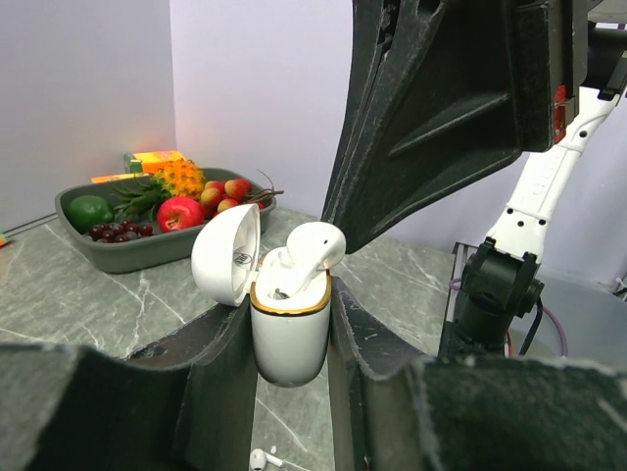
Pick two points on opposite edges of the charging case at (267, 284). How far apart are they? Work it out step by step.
Physical size: about 5.4 cm
Edge pixels: (217, 215), (323, 362)
Apparent size = sqrt((323 - 217)^2 + (362 - 215)^2) = 181 px
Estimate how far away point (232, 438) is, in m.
0.09
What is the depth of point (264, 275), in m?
0.11
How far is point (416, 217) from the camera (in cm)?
81.6
